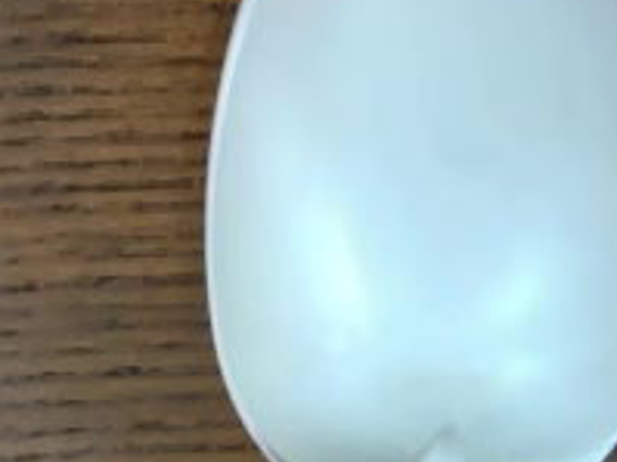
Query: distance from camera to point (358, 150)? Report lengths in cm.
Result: About 7.7 cm
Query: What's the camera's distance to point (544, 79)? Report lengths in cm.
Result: About 7.4 cm
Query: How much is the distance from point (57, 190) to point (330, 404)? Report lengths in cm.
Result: About 2.8 cm
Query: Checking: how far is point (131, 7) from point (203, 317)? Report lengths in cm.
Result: About 2.6 cm
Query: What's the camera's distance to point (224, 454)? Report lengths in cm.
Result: About 9.0 cm
